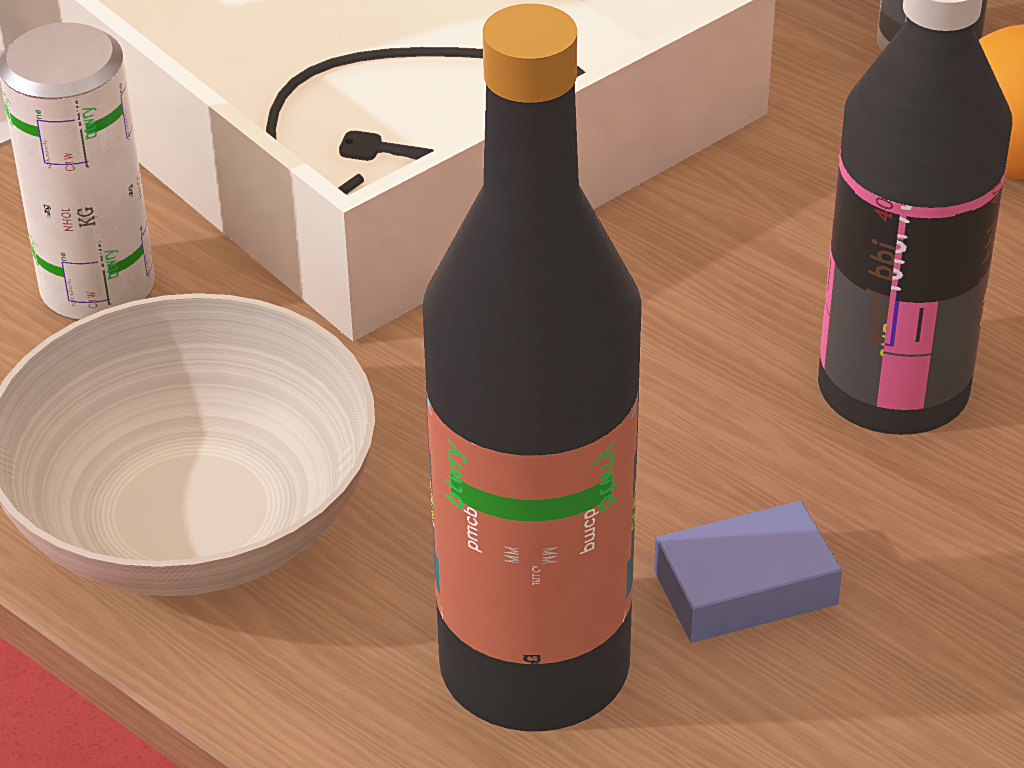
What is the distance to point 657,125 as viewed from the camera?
3.922 ft

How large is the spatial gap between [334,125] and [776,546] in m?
0.361

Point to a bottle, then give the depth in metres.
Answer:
[914,225], 1.006 metres

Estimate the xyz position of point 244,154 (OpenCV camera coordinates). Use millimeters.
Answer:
(-121, -104, 1130)

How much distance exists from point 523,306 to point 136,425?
300 millimetres

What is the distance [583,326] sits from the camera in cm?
83.9

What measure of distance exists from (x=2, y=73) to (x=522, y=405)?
33.8cm

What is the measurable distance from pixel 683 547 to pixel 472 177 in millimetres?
214

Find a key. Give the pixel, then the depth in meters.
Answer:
[374,145], 1.226 meters

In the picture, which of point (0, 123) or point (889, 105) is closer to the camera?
point (889, 105)

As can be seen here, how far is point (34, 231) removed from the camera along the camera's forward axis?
3.659 feet

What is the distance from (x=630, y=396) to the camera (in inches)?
34.48

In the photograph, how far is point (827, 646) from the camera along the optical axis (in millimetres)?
998

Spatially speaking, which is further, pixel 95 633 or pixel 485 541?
pixel 95 633

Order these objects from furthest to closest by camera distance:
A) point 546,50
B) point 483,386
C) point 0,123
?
point 0,123
point 483,386
point 546,50

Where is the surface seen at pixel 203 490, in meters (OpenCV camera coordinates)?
(-0.130, 0.045, 1.060)

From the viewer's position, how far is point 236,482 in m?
1.063

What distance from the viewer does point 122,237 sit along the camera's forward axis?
111.5cm

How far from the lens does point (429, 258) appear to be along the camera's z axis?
1.135 metres
